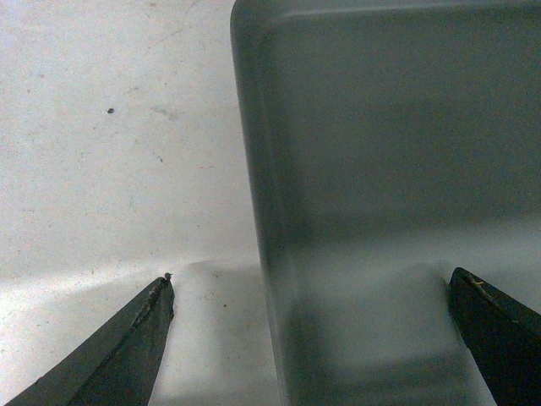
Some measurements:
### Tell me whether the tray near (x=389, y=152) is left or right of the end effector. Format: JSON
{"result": "right"}

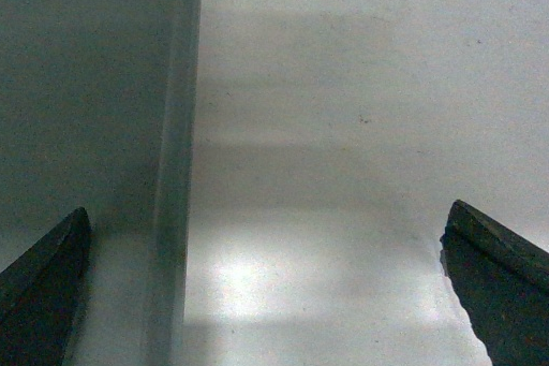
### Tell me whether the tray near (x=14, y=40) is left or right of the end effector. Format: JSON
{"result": "left"}

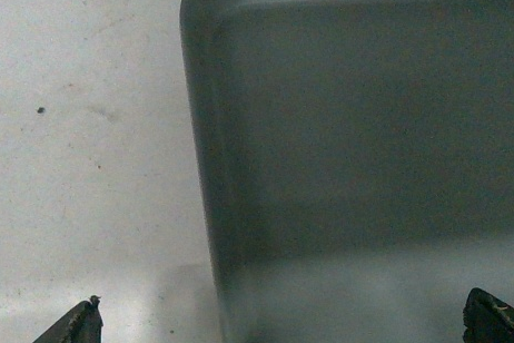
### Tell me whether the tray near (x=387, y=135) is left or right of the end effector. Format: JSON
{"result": "right"}

